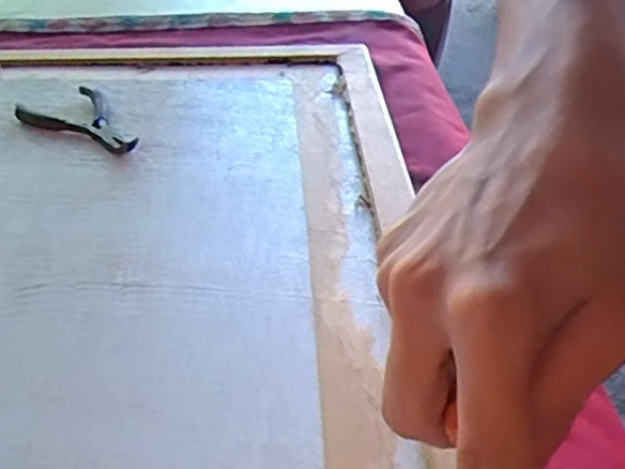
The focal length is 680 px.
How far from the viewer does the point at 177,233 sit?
0.349 meters

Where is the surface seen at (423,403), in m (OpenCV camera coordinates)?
(0.034, 0.052, 0.211)

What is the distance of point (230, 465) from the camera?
0.237m

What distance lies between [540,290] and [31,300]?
223 millimetres

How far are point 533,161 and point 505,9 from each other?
0.100 metres

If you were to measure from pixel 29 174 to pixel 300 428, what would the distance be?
24.2cm

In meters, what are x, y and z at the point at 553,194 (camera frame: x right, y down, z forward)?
(0.067, -0.011, 0.194)

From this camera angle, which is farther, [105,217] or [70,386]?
[105,217]

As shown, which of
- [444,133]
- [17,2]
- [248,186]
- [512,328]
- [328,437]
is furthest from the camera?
[17,2]

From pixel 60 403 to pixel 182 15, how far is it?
21.13 inches

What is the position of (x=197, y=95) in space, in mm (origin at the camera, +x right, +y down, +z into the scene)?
(-87, -105, 511)

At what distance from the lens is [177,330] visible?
11.56 inches

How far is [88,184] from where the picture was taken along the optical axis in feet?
1.272

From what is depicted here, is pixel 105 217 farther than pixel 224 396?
Yes

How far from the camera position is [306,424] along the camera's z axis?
254 millimetres

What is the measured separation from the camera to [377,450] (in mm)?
248

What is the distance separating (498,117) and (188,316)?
0.514 ft

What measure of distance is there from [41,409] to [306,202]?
18.7 centimetres

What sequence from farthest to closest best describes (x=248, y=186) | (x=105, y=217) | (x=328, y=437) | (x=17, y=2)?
1. (x=17, y=2)
2. (x=248, y=186)
3. (x=105, y=217)
4. (x=328, y=437)

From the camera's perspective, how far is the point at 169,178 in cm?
40.1

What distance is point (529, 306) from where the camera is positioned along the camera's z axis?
0.181 metres

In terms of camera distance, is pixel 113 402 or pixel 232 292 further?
pixel 232 292

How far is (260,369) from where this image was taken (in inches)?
10.87
